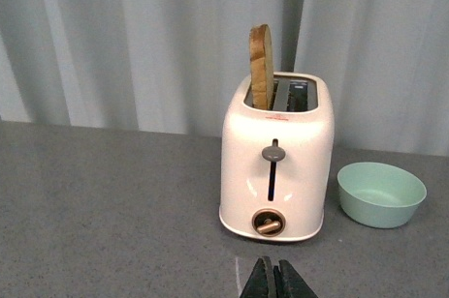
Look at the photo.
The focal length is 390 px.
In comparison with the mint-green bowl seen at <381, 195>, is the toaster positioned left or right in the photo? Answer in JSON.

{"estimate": "left"}

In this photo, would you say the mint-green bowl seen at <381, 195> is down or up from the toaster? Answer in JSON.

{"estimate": "down"}

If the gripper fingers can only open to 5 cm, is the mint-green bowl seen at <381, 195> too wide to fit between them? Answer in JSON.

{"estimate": true}

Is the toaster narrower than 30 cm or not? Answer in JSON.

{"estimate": true}

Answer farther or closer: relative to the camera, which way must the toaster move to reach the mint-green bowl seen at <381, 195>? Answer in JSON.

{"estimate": "farther"}

